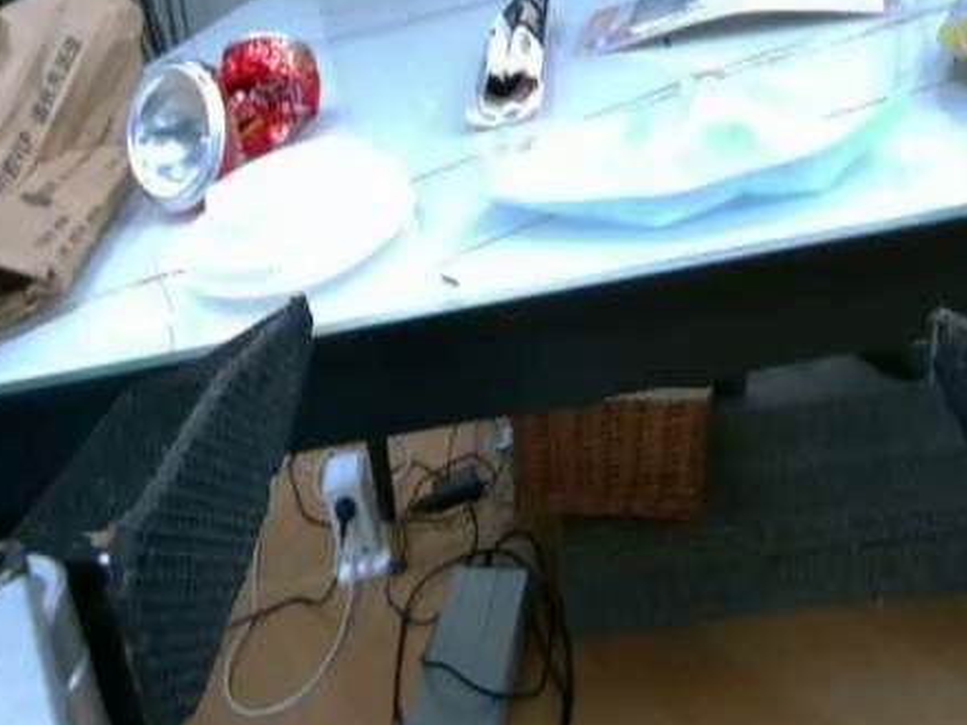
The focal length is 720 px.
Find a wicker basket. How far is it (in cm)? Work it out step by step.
Pixel: (624, 457)
Endpoints: (514, 455), (705, 455)
Span in pixels = 705 - 514 = 191 px
Real span: about 29.5 cm
Depth = focal length * real span / span in pixels = 720 * 29.5 / 191 = 111.2 cm
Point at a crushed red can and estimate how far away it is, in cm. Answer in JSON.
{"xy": [267, 76], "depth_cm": 40.6}
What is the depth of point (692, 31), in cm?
44.3
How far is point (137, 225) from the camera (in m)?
0.350
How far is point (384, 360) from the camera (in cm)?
25.3
